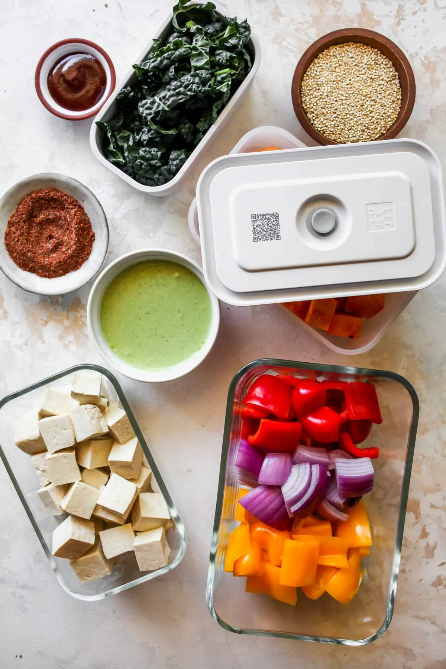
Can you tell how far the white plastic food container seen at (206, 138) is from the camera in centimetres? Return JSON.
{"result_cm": 68.7}
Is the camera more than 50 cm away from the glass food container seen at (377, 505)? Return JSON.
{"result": true}
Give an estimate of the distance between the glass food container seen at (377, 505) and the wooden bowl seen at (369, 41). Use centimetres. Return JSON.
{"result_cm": 37.9}
